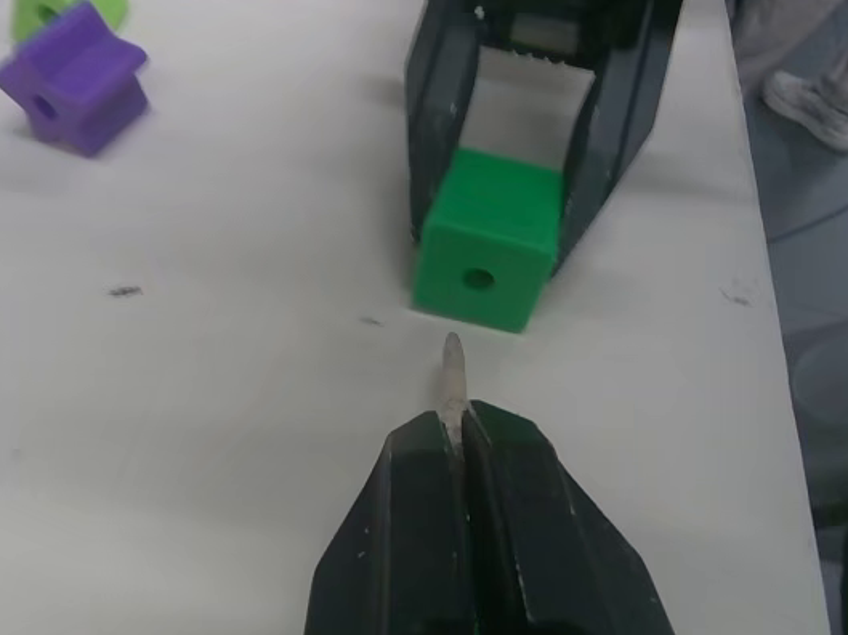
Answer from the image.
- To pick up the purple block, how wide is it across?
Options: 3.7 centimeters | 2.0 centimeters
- 3.7 centimeters
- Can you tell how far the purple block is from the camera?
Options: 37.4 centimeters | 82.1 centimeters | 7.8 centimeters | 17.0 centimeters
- 17.0 centimeters
